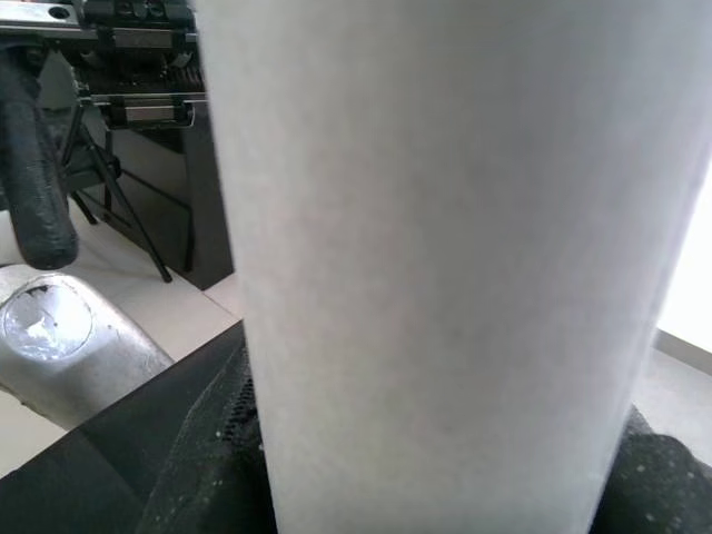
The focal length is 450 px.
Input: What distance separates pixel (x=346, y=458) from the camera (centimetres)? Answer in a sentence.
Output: Pixel (x=346, y=458) appears at a camera distance of 5.6 cm.
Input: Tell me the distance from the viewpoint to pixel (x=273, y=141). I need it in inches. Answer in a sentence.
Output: Pixel (x=273, y=141) appears at a camera distance of 1.9 in.
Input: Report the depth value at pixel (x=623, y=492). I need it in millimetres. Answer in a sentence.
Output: From where the picture was taken, pixel (x=623, y=492) is about 60 mm away.
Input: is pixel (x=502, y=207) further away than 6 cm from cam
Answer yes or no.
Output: No.
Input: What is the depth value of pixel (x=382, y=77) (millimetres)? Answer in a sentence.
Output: Pixel (x=382, y=77) sits 41 mm from the camera.
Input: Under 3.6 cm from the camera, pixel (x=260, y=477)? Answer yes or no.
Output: No.
